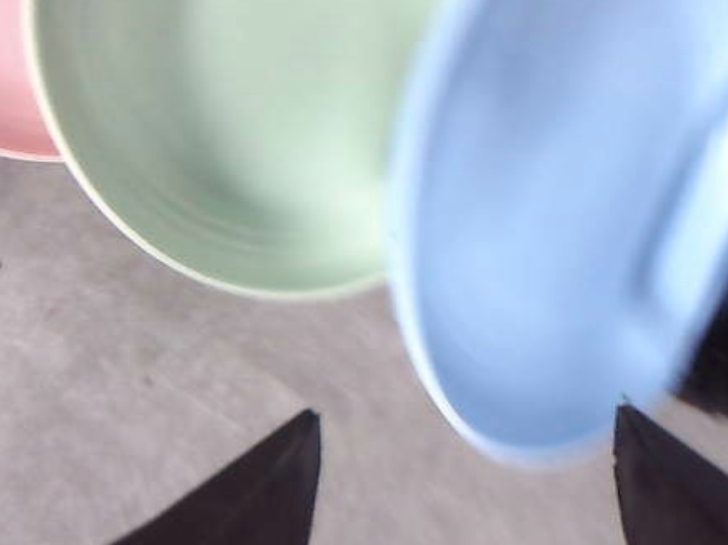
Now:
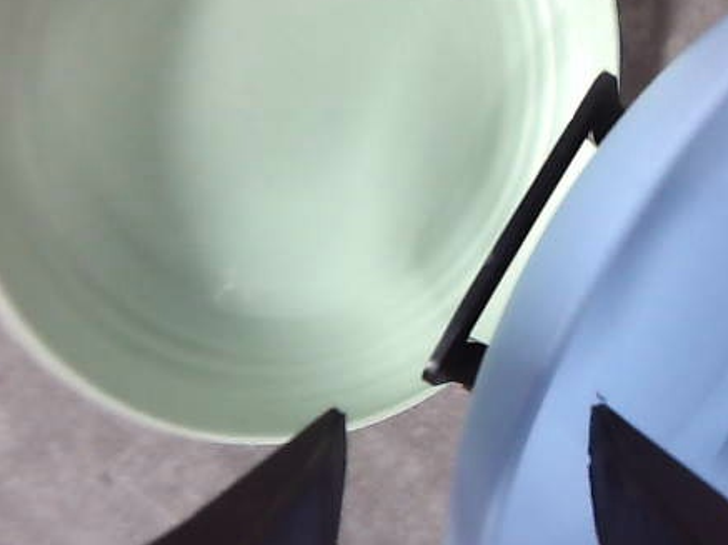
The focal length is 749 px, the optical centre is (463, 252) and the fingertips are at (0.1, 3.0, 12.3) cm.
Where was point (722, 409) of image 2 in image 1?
[621, 258]
